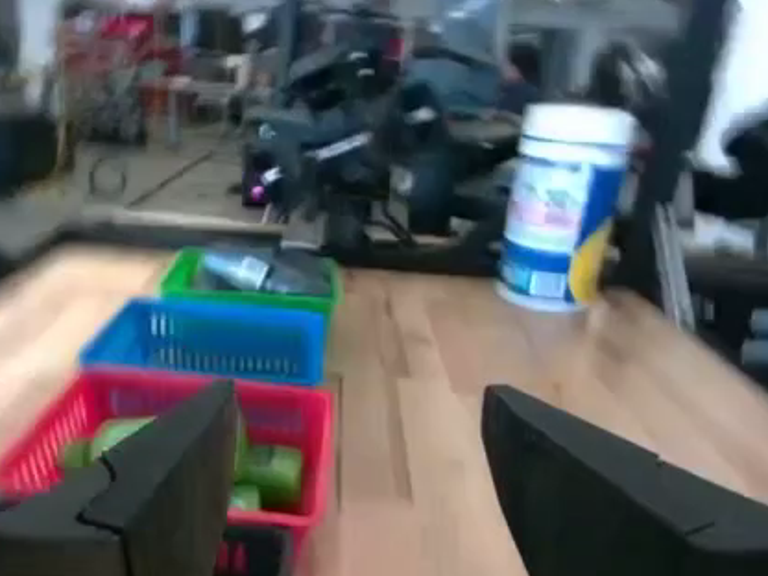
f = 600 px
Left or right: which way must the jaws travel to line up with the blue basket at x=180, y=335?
For the blue basket at x=180, y=335, it's left.
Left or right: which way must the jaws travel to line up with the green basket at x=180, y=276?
For the green basket at x=180, y=276, it's left.
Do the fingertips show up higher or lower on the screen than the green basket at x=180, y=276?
The fingertips are lower in the picture.
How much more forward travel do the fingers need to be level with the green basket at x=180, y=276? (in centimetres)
That'd be 41.4cm.
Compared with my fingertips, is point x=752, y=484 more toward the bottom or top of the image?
Point x=752, y=484 is closer to the bottom edge than the fingertips.
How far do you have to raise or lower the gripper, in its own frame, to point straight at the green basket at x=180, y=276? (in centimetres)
Shift 10.4cm down.
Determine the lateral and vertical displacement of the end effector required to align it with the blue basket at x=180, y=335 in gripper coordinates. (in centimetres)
It's 10.9cm left and 12.6cm down in the gripper's frame.
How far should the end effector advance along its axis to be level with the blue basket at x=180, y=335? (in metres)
I'd say 0.331m.
